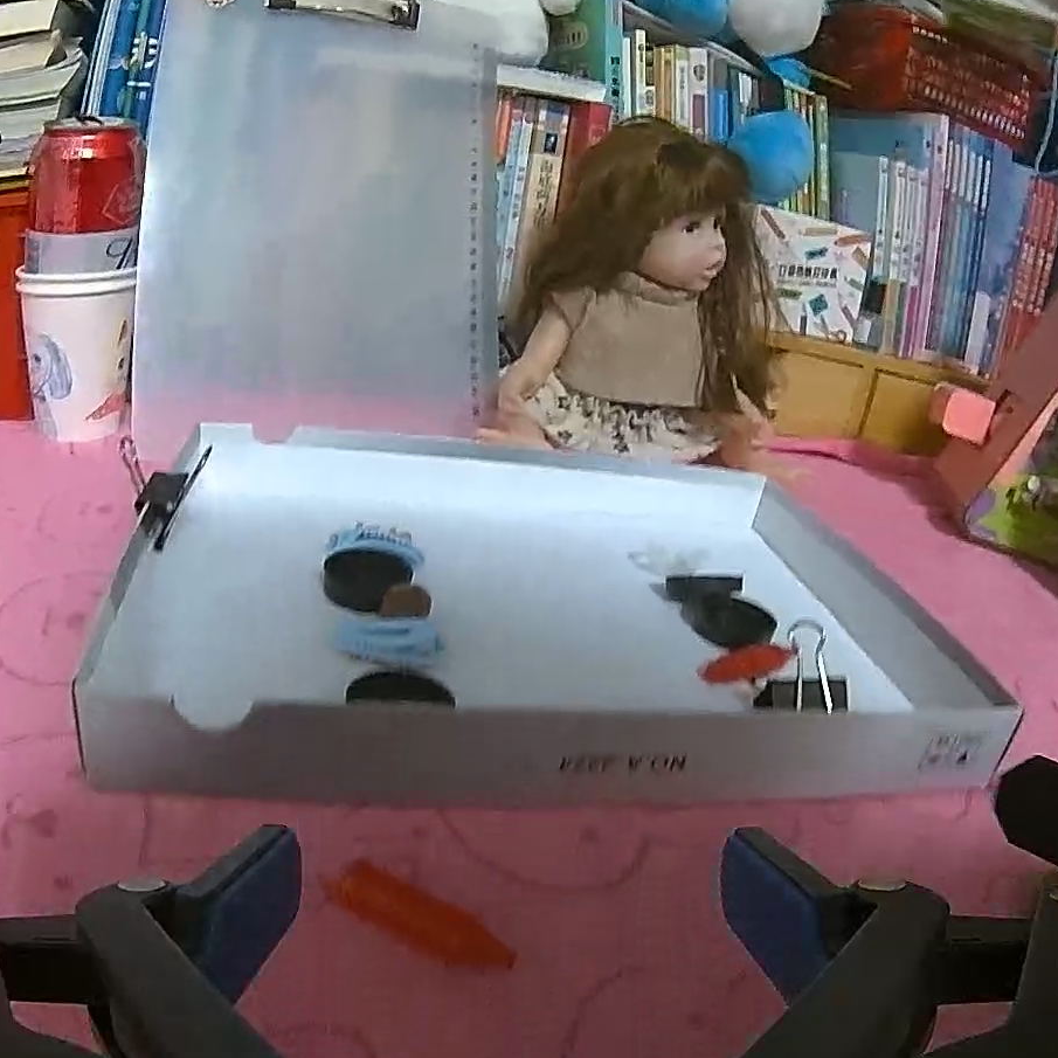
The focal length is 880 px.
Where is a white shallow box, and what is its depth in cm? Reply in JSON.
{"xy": [537, 670], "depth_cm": 30.6}
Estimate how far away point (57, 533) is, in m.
0.34
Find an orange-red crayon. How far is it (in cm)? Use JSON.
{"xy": [427, 924], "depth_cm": 19.3}
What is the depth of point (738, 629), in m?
0.34
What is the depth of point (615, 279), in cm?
51.6
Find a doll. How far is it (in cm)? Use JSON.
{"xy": [648, 296], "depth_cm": 51.9}
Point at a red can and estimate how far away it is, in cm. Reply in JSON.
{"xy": [89, 164], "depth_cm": 36.6}
